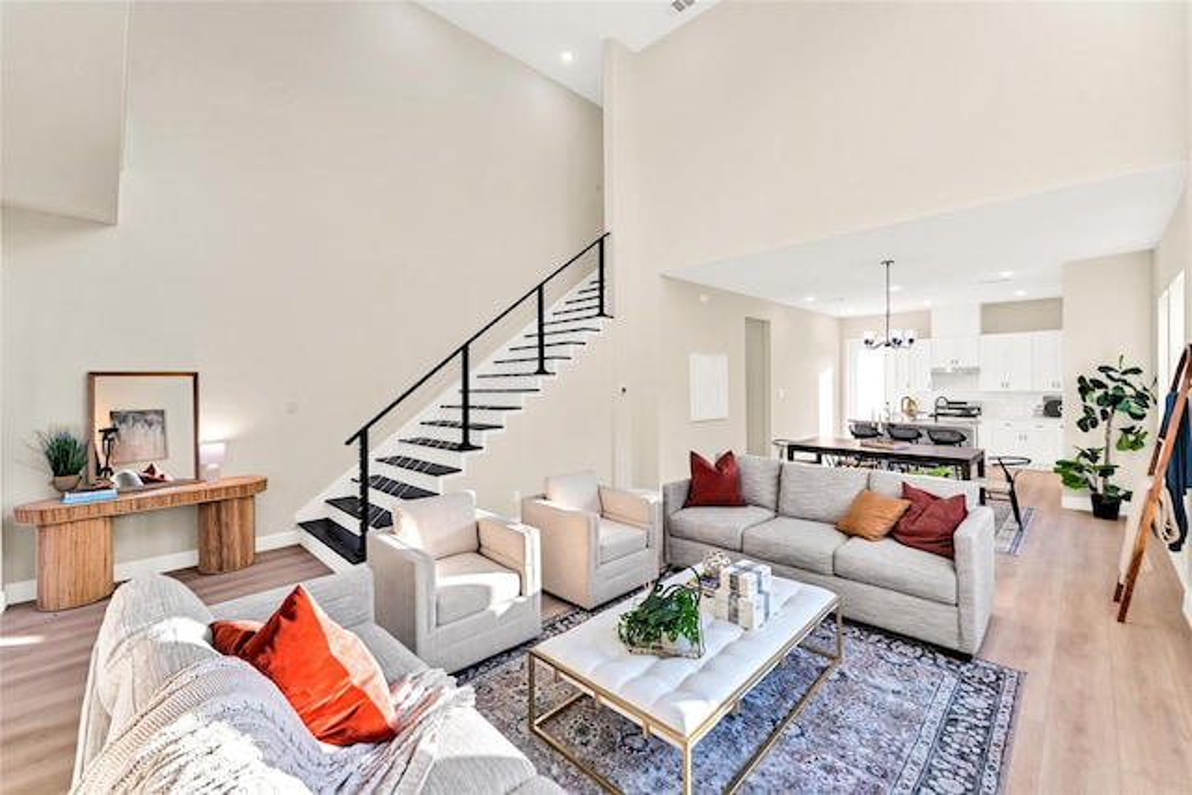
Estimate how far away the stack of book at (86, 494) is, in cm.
363.1
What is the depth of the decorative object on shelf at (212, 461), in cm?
434.2
